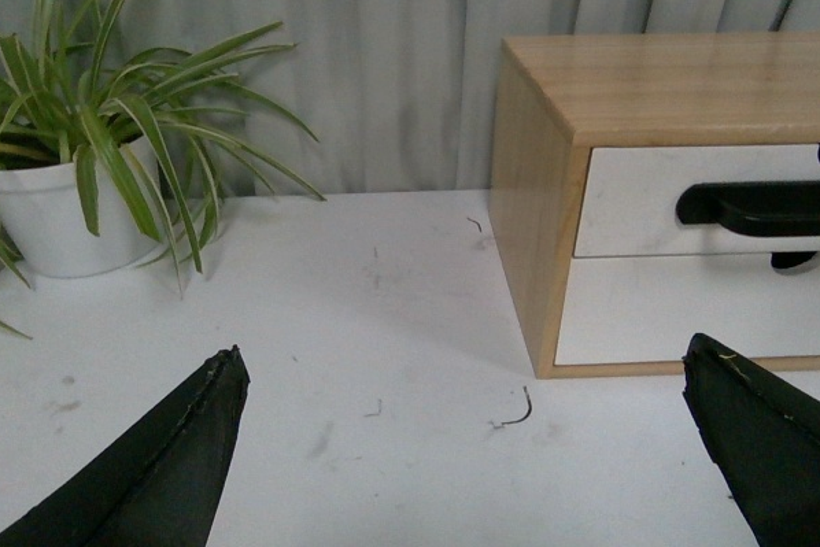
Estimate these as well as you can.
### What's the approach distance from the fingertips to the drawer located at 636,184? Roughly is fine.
23 centimetres

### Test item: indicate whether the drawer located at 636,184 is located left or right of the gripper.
right

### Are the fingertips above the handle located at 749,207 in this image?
no

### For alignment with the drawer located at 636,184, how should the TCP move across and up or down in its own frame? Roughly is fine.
right: 14 centimetres, down: 8 centimetres

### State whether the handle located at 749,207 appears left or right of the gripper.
right

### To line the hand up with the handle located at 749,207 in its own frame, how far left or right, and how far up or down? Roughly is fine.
right: 20 centimetres, down: 9 centimetres

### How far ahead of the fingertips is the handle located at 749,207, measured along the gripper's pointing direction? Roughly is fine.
21 centimetres

